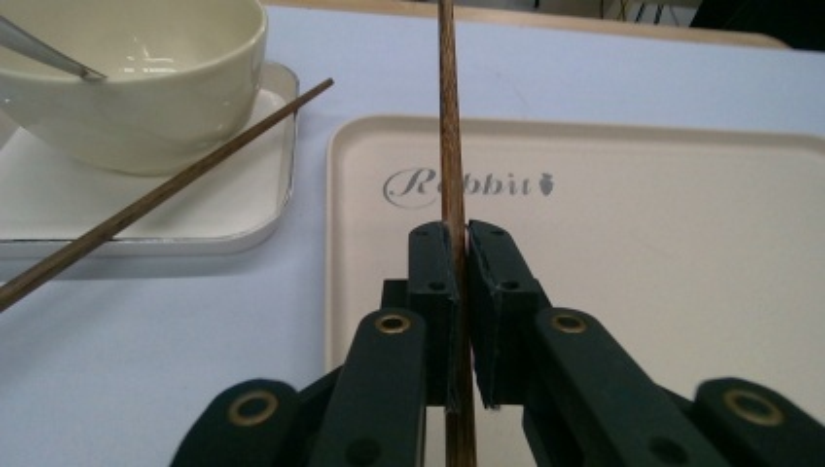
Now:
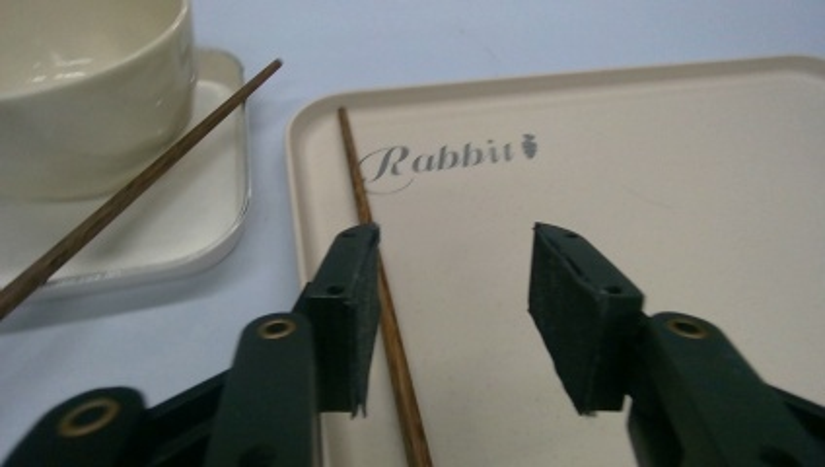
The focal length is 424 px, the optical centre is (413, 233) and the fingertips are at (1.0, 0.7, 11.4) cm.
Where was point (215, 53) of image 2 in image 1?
[276, 67]
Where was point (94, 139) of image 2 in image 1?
[170, 124]
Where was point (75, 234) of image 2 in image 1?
[141, 201]
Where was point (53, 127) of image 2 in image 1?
[142, 109]
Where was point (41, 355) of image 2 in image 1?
[94, 302]
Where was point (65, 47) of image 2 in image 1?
[154, 46]
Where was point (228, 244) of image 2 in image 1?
[266, 231]
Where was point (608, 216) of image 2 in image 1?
[610, 257]
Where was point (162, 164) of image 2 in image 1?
[221, 154]
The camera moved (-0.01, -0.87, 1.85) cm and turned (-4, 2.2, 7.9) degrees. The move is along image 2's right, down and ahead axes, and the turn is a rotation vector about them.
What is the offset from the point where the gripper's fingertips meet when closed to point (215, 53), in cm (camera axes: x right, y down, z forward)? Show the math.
Match in image 1: (276, 67)
Lens distortion: small
With the camera's turn undone = (276, 67) rotated by (4, -2.2, -7.9) degrees = (229, 52)
Parallax in x = 229 - 215 = 14 px
Pixels from centre = 229 - 413 = -184 px
Depth = (focal length · move right - pixels from centre · move ahead) / parallax = (424 · (-0.01) - (-184) · 1.85) / 14 = (-4.24 - (-340.4)) / 14 = 336.16 / 14 = 24.0 cm
Right of the camera ≈ -11.4 cm
Down from the camera ≈ -10.3 cm
From the fingertips = (right, down, depth) - fingertips = (-11.4, -10.3, 24.0) - (1.0, 0.7, 11.4) = (-12.4, -11.0, 12.6) cm
Would the fingertips close on that exact spot? no
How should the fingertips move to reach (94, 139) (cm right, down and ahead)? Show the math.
Match in image 1: (170, 124)
Lens distortion: small
With the camera's turn undone = (170, 124) rotated by (4, -2.2, -7.9) degrees = (128, 126)
Parallax in x = 128 - 94 = 34 px
Pixels from centre = 128 - 413 = -285 px
Depth = (focal length · move right - pixels from centre · move ahead) / parallax = (424 · (-0.01) - (-285) · 1.85) / 34 = (-4.24 - (-527.25)) / 34 = 523.01 / 34 = 15.4 cm
Right of the camera = (x - centre x) · depth / focal length = (94 - 413) · 15.4 / 424 = -11.6 cm
Down from the camera = (y - centre y) · depth / focal length = (139 - 233) · 15.4 / 424 = -3.4 cm
From the fingertips = (right, down, depth) - fingertips = (-11.6, -3.4, 15.4) - (1.0, 0.7, 11.4) = (-12.6, -4.1, 4.0) cm
Would the fingertips close on that exact spot? no
